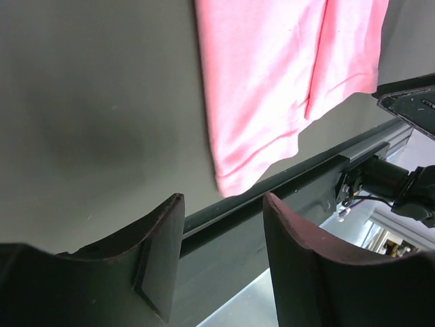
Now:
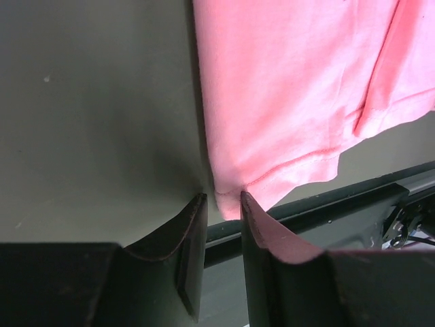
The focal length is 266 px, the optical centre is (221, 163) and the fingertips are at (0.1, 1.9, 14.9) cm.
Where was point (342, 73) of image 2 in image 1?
[294, 78]
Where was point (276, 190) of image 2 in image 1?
[257, 168]
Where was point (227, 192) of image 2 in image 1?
[225, 175]
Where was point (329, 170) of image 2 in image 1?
[292, 148]
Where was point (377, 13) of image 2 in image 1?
[311, 34]
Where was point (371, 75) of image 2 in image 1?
[311, 75]
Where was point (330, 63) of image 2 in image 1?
[286, 72]
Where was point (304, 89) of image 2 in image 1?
[270, 92]
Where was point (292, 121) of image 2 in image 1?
[264, 115]
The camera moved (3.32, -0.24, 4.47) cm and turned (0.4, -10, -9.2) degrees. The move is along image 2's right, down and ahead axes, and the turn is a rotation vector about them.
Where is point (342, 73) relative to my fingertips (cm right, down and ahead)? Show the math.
Same point in image 1: (294, 78)
Lens distortion: small, but the parallax is too slight for a reliable depth
Estimated depth ≈ 14.8 cm
Right of the camera = (x − centre x) × depth / focal length = (342 − 221) × 14.8 / 266 = 6.7 cm
Down from the camera = (y − centre y) × depth / focal length = (73 − 163) × 14.8 / 266 = -5.0 cm
Offset = (right, down, depth) − fingertips = (6.7, -5.0, 14.8) − (0.1, 1.9, 14.9) = (6.6, -6.9, -0.1) cm
If I closed now, would that point be between the fingertips? no
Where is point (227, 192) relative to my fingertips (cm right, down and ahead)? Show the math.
Same point in image 1: (225, 175)
Lens distortion: small
Without the rotation = (225, 175) rotated by (-0.4, 10, 9.2) degrees = (270, 181)
Shift in x = 270 − 227 = 43 px
Pixels from centre = 270 − 221 = 49 px
Depth = (focal length × move right − pixels from centre × move ahead) / shift = (266 × 3.32 − 49 × 4.47) / 43 = (883.12 − 219.03) / 43 = 664.09 / 43 = 15.4 cm
Right of the camera = (x − centre x) × depth / focal length = (227 − 221) × 15.4 / 266 = 0.3 cm
Down from the camera = (y − centre y) × depth / focal length = (192 − 163) × 15.4 / 266 = 1.7 cm
Offset = (right, down, depth) − fingertips = (0.3, 1.7, 15.4) − (0.1, 1.9, 14.9) = (0.2, -0.2, 0.5) cm
If I closed now, would that point be between the fingertips? maybe
